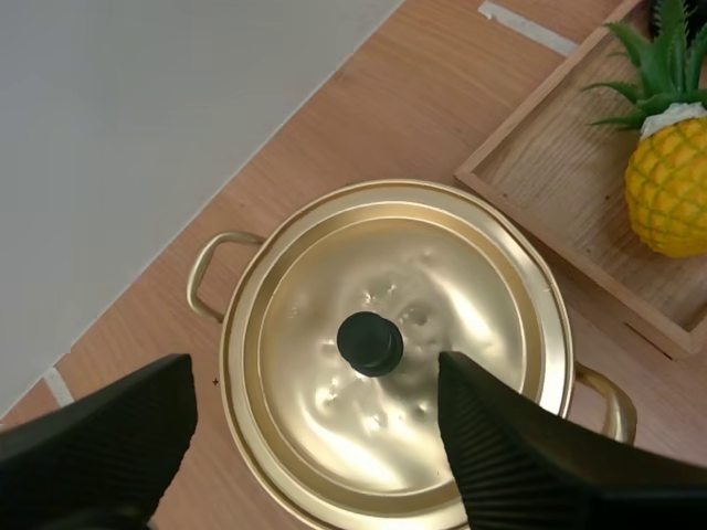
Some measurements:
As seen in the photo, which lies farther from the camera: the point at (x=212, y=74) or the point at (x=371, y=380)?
point at (x=212, y=74)
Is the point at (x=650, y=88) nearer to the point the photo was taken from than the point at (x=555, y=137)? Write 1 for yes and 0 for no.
1
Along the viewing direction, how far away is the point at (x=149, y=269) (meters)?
0.346
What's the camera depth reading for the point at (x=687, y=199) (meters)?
0.197
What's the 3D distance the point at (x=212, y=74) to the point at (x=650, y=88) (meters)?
0.255
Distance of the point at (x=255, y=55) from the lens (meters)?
0.290
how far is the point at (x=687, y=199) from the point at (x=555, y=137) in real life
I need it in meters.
0.098
